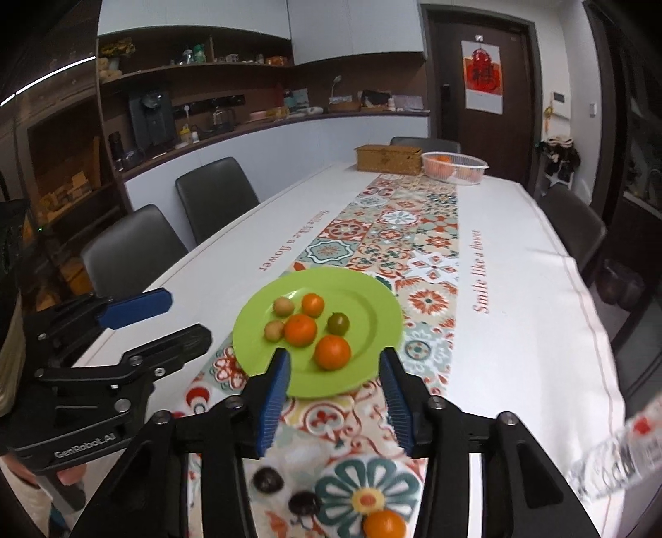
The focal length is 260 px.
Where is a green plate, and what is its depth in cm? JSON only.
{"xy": [355, 294], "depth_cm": 36.3}
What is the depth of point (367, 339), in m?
0.300
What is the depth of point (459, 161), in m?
0.887
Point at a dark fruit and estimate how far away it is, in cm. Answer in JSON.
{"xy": [267, 481], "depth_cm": 16.6}
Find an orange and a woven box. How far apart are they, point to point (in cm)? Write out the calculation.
Orange: pixel (300, 331), depth ~ 29.3 cm
Woven box: pixel (389, 159), depth ~ 88.0 cm
Offset across the image ~ 59.0 cm
Depth offset = 88.0 - 29.3 = 58.7 cm
Total distance = sqrt(offset across the image**2 + depth offset**2) = sqrt(59.0**2 + 58.7**2) = 83.2 cm
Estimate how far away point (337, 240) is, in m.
0.516
